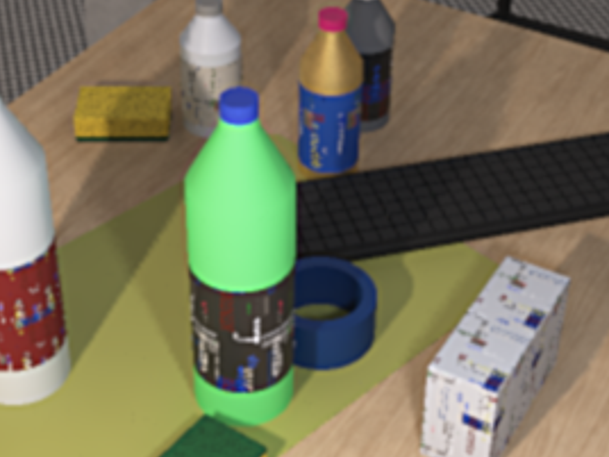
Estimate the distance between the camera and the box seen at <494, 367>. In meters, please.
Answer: 1.09 m
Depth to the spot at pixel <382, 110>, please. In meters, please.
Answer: 1.52 m
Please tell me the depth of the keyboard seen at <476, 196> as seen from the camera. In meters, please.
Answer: 1.40 m
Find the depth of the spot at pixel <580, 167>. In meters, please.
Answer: 1.45 m
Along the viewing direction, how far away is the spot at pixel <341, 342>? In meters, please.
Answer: 1.21 m
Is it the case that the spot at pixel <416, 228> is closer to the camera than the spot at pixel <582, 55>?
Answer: yes
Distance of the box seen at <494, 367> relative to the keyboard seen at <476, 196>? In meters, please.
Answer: 0.35 m
